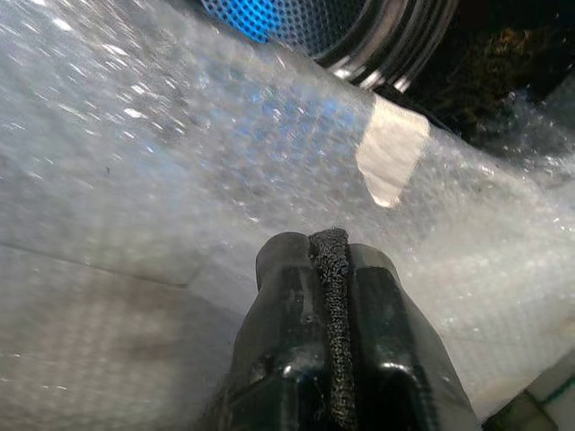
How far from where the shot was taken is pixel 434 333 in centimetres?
6.6

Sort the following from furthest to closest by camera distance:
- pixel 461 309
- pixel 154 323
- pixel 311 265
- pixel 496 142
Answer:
pixel 496 142 > pixel 461 309 > pixel 154 323 > pixel 311 265

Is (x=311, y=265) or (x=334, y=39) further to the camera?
(x=334, y=39)

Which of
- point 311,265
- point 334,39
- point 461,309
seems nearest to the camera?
point 311,265

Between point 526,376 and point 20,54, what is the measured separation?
401 mm

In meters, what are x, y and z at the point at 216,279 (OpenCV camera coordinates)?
(-0.036, 0.031, 0.179)

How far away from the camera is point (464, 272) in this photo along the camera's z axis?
0.23 m

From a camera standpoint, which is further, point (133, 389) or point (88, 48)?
point (133, 389)

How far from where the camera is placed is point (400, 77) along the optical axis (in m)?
0.66

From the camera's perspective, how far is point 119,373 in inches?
7.51

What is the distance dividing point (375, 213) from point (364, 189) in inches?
0.66

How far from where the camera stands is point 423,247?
0.21 meters

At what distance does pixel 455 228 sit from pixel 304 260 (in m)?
0.17

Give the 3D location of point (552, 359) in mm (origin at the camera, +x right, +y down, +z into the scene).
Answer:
(224, 121, 306)

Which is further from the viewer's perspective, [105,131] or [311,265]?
[105,131]

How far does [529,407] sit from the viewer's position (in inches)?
17.12

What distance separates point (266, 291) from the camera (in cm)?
6.9

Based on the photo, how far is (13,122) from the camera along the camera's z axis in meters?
0.13

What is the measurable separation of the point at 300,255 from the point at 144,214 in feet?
0.34

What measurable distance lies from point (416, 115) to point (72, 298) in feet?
0.62

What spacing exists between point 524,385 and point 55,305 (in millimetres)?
364

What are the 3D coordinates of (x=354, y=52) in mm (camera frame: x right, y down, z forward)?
(120, -307, 669)

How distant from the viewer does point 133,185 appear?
15.1 cm
